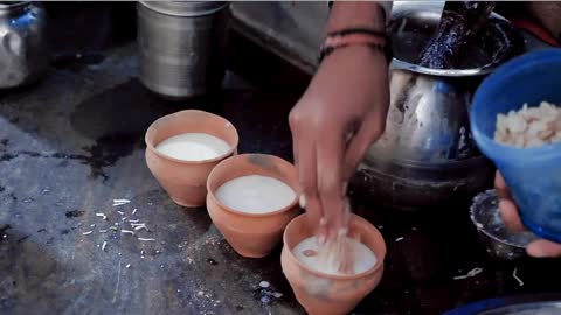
How far does the red beaded bracelet @ (357,39) extend at its longest, in inches? Round it. -> 2 inches
I'd like to know the width of the terracotta cup @ (251,224). Answer in inches. Round it. -> 4 inches
Okay, and how long is the black thread bracelet @ (375,47), in inches? Round it. -> 2 inches
Next: the black thread bracelet @ (375,47) or the terracotta cup @ (251,224), which is closer to the camera? -> the black thread bracelet
